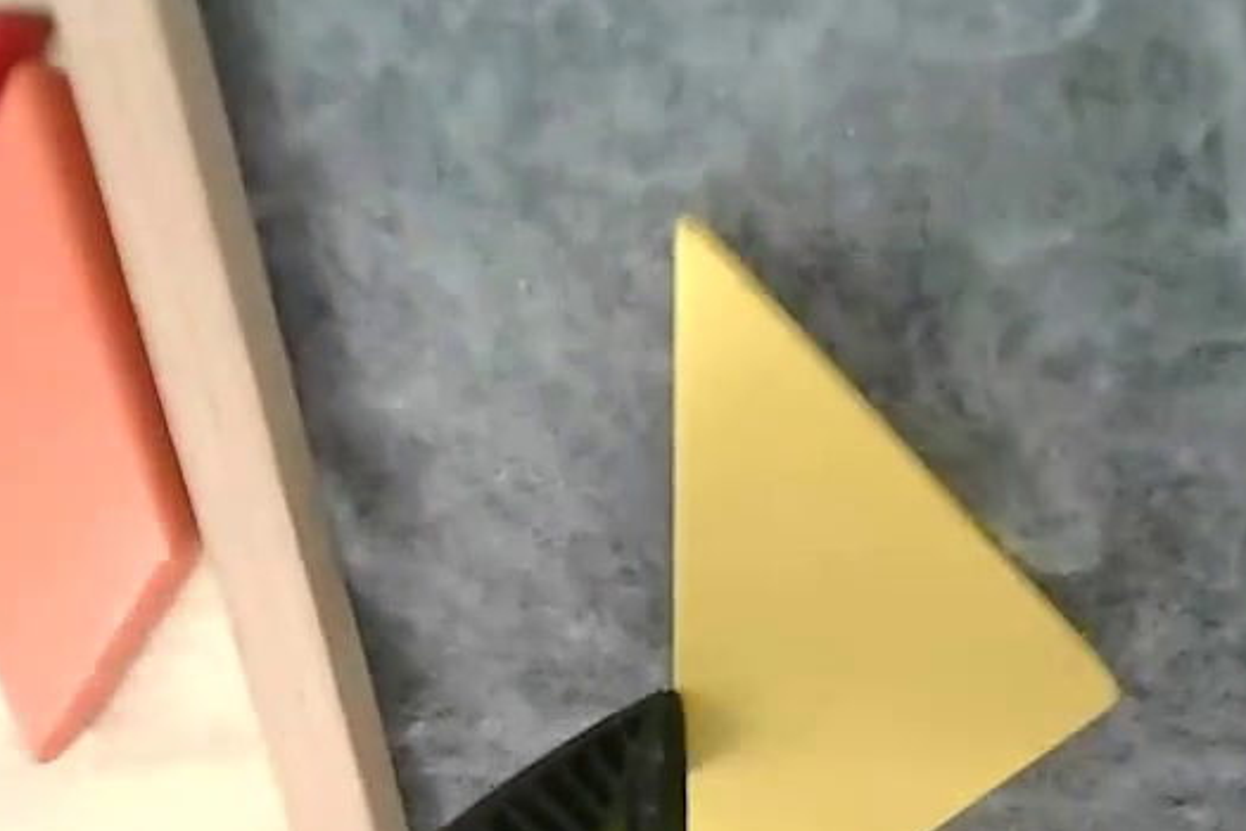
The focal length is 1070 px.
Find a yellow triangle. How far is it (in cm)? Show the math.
Position in the image: (874, 668)
Opposite edges: (675, 610), (1052, 610)
Span in the image = 1052 − 675 = 377 px
Physical span ≈ 4.2 cm
Distance from the camera = focal length × physical span / span in the image = 1070 × 4.2 / 377 = 11.9 cm
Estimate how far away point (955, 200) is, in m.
0.11
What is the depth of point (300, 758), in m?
0.12
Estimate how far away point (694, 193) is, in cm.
11.0
